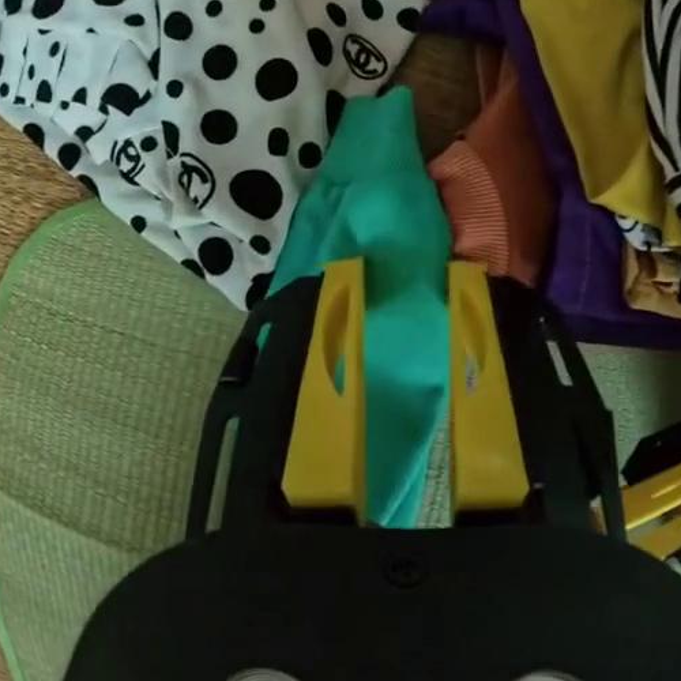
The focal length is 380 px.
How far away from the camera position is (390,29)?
0.845ft

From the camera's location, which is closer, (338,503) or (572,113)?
(338,503)

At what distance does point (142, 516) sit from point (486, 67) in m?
0.43

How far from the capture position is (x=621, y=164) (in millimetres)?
150

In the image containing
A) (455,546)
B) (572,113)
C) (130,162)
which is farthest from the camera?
(130,162)

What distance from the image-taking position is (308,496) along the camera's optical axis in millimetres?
69

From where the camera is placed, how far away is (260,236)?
0.23m

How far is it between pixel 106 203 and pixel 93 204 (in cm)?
1.7

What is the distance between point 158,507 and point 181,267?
15.0 centimetres

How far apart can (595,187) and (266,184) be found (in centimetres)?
19.2

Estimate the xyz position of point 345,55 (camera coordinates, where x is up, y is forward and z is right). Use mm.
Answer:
(215, 242, -4)

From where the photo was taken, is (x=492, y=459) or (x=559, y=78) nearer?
(x=492, y=459)

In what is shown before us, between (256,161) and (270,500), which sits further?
(256,161)

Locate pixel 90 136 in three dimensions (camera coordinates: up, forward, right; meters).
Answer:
(0.133, 0.221, -0.186)

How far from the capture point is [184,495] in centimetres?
22.1

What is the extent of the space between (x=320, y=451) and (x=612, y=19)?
11.89 inches

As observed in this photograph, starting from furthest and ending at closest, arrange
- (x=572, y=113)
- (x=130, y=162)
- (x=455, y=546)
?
(x=130, y=162) → (x=572, y=113) → (x=455, y=546)

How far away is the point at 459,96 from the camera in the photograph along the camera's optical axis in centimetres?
27.0

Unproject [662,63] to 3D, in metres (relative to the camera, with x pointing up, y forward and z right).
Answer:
(0.145, 0.120, 0.170)

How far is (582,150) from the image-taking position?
0.540ft

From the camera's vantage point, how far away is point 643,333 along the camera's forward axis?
7.28 inches

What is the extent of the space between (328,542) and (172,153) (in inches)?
9.56

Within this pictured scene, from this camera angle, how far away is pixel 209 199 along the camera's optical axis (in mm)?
220
